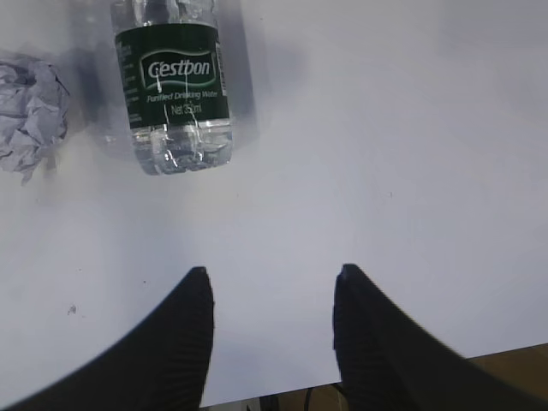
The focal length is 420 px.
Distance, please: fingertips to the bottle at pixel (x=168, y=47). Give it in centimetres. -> 16.2 cm.
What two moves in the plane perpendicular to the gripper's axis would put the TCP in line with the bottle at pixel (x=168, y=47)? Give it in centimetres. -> 5.4 cm left / 4.8 cm up.
